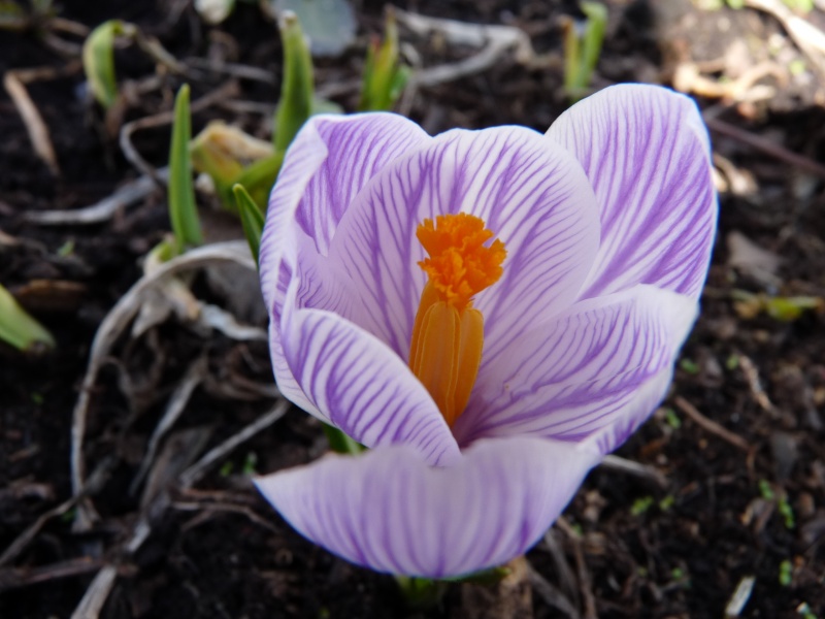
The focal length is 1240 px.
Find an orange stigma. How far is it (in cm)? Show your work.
Position in the image: (453, 307)
Endpoints: (447, 421), (461, 213)
Span in the image = sqrt((461 - 447)^2 + (421 - 213)^2) = 208 px
True span: about 2.4 cm
Depth = focal length * true span / span in the image = 1240 * 2.4 / 208 = 14.3 cm
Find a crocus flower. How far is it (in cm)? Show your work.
Position in the image: (480, 316)
Endpoints: (306, 534), (657, 89)
Span in the image = sqrt((657 - 306)^2 + (534 - 89)^2) = 567 px
True span: about 6.5 cm
Depth = focal length * true span / span in the image = 1240 * 6.5 / 567 = 14.2 cm
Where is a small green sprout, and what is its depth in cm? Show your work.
Position in the image: (182, 178)
Endpoints: (182, 86), (184, 249)
Span in the image = sqrt((184 - 182)^2 + (249 - 86)^2) = 163 px
True span: about 2.4 cm
Depth = focal length * true span / span in the image = 1240 * 2.4 / 163 = 18.3 cm
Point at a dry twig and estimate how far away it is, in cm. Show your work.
Position in the image: (114, 332)
Endpoints: (75, 524), (205, 246)
Span in the image = sqrt((205 - 75)^2 + (524 - 246)^2) = 307 px
True span: about 4.7 cm
Depth = focal length * true span / span in the image = 1240 * 4.7 / 307 = 19.0 cm
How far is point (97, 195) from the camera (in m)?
0.226
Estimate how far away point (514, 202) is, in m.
0.148
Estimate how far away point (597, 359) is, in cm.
14.0
